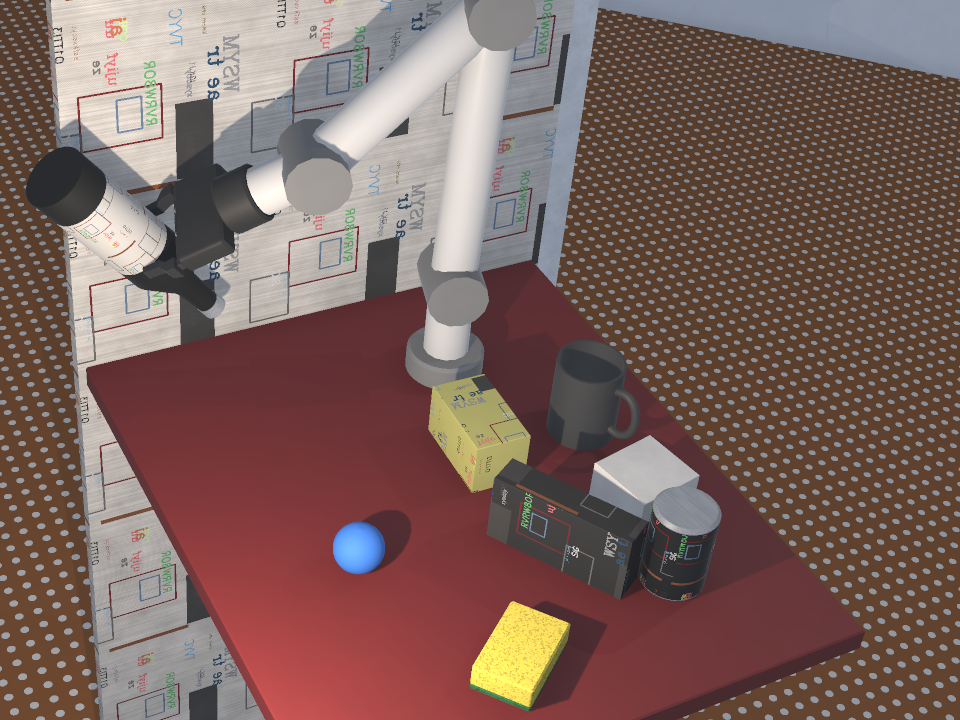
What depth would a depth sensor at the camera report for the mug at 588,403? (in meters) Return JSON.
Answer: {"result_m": 1.97}
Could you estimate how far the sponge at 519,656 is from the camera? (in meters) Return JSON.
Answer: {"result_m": 1.71}
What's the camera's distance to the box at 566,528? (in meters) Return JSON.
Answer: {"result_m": 1.82}
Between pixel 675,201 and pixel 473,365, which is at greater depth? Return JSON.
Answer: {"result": "pixel 675,201"}
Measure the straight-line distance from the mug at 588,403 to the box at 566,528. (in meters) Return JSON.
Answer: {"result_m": 0.20}
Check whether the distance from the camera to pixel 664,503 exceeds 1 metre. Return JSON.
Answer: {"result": true}
